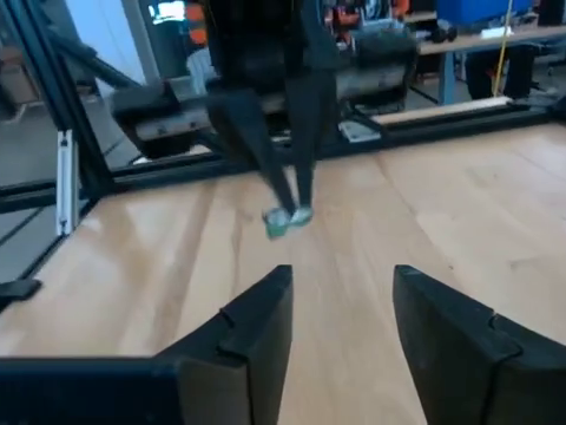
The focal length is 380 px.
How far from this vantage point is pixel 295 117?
21.1 cm

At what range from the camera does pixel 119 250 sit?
43.9 centimetres

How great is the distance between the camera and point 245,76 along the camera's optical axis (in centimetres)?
21.3

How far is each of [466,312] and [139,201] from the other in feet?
1.765

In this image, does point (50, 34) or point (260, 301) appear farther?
point (50, 34)

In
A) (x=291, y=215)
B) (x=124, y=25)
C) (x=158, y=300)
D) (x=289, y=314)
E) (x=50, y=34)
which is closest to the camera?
(x=289, y=314)

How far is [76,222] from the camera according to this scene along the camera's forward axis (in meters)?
0.516

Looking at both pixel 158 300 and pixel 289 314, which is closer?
pixel 289 314

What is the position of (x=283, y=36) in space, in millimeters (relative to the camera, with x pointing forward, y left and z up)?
(217, -1, 100)

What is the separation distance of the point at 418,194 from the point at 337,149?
0.579ft

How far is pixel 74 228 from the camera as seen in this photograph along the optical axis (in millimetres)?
509

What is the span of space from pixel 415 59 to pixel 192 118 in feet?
0.459

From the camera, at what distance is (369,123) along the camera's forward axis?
603mm

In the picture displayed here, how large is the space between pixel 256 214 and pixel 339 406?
10.66 inches

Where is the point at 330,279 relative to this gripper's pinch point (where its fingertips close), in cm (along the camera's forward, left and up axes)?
(22.4, -2.5, -3.9)

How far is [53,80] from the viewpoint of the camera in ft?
1.697

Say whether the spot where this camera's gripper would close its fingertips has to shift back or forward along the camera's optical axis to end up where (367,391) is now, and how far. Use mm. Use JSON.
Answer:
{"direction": "forward", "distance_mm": 123}

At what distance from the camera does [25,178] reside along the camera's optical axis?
0.648 metres

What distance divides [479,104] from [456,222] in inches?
15.40

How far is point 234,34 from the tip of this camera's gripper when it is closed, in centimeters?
16.6

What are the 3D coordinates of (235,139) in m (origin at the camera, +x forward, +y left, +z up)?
(0.221, 0.027, 0.041)

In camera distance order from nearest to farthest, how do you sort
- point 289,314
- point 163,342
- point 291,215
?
point 289,314
point 291,215
point 163,342

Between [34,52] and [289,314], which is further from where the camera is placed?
[34,52]

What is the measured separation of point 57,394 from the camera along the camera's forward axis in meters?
0.037

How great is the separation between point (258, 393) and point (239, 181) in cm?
50.4

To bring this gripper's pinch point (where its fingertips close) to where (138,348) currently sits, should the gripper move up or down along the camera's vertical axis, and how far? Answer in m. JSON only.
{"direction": "down", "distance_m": 0.086}

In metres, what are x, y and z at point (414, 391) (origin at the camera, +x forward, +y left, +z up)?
(0.226, -0.080, -0.108)
